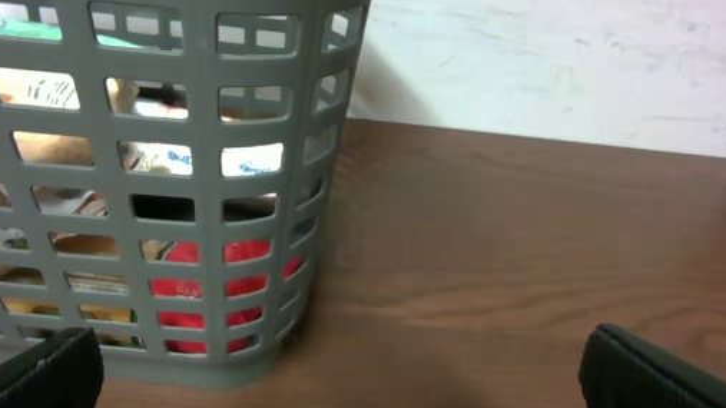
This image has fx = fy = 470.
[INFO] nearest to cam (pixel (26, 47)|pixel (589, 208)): Pixel (26, 47)
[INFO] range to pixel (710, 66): 59 cm
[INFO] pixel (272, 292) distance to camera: 22 cm
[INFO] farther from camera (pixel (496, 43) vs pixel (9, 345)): Pixel (496, 43)
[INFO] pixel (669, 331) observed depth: 36 cm
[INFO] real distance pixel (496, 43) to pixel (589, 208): 23 cm
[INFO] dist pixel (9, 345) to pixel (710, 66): 75 cm
